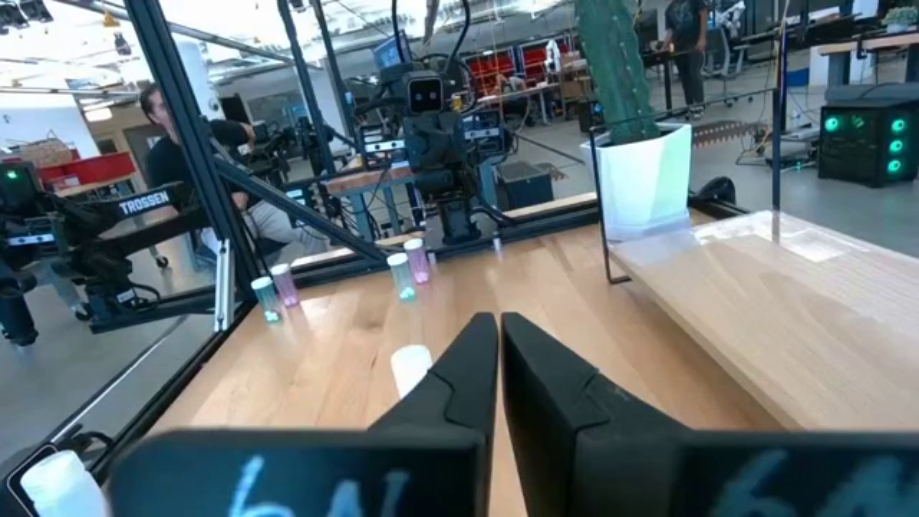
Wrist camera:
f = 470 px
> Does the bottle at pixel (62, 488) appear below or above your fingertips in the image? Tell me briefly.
The bottle at pixel (62, 488) appears below the fingertips in the image.
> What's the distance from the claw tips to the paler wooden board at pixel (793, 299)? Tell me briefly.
Close to 344 mm.
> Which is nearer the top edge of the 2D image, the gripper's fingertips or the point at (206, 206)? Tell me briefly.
The point at (206, 206) is closer to the top edge than the gripper's fingertips.
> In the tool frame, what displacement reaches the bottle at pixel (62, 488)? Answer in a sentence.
The gripper should go 296 mm left, 220 mm down and 155 mm forward.
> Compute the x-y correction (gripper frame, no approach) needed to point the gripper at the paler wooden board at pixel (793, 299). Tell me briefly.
It's 244 mm right and 101 mm down.
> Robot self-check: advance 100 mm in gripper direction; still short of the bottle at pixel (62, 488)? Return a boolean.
true
